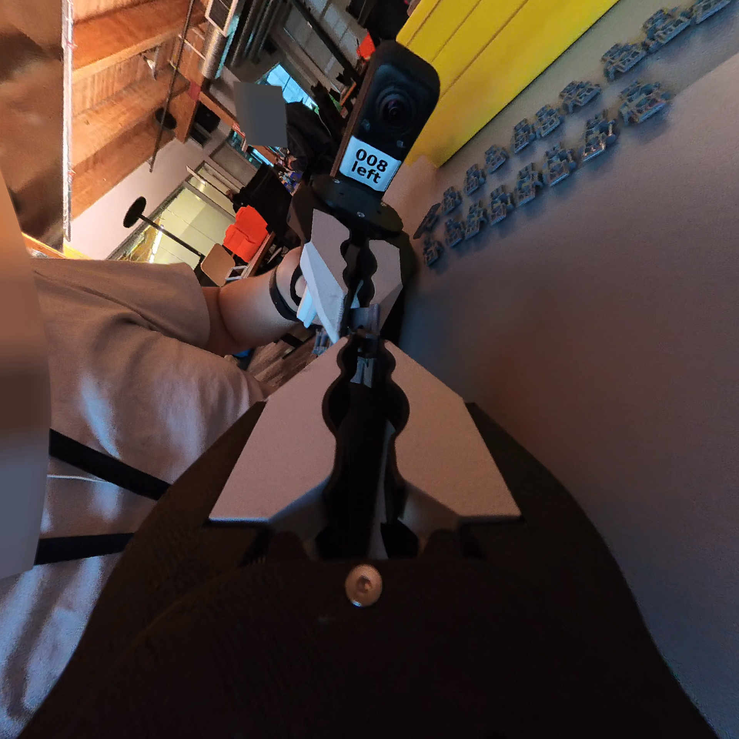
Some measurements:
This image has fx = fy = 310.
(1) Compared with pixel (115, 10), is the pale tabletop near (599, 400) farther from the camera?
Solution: no
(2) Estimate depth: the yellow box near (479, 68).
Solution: Depth: 272 millimetres.
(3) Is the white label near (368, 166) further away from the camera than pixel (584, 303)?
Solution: yes
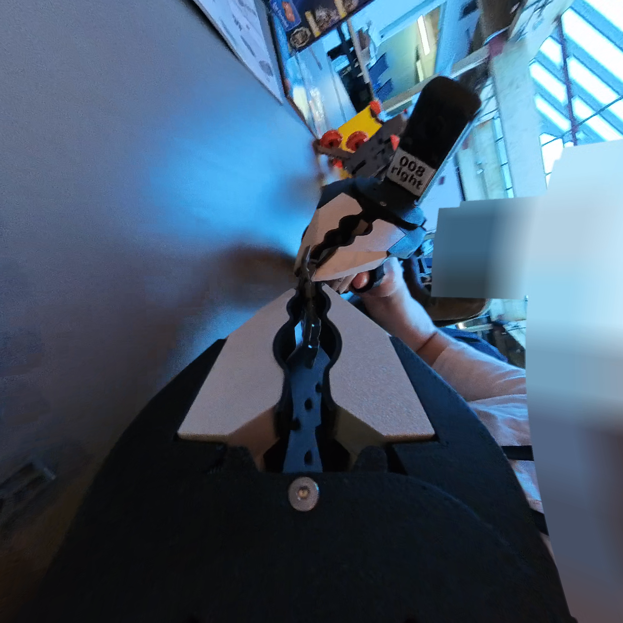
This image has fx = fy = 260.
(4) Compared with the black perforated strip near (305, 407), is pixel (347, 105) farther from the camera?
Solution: yes
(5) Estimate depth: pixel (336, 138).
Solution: Depth: 430 millimetres.
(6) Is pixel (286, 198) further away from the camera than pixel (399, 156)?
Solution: yes
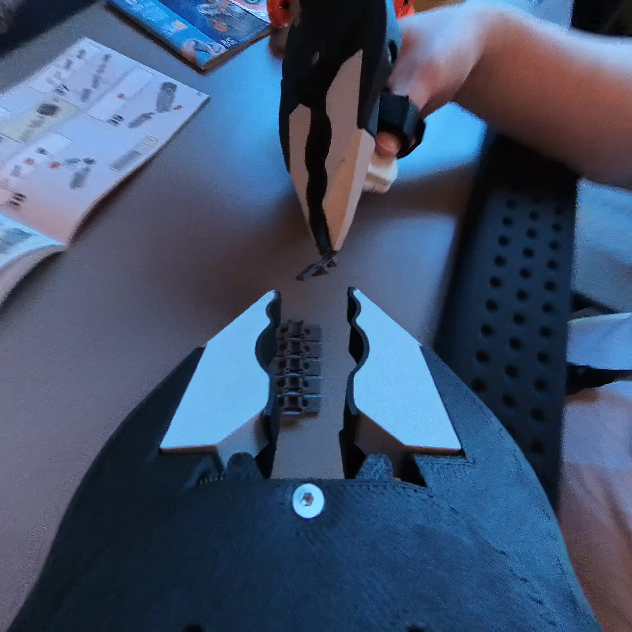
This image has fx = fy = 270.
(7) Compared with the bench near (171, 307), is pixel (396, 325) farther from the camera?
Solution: no
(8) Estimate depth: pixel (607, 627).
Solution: Depth: 186 millimetres.
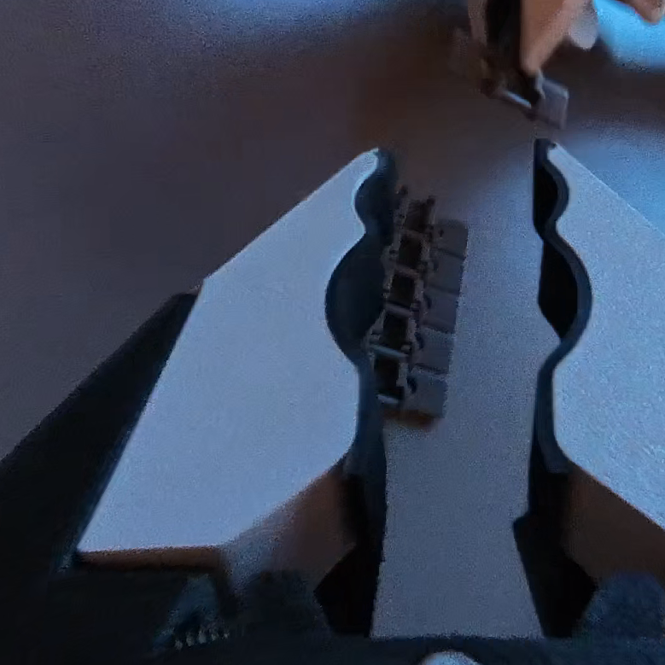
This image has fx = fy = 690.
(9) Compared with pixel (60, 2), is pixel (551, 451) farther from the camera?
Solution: no
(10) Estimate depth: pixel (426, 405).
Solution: Depth: 182 millimetres.
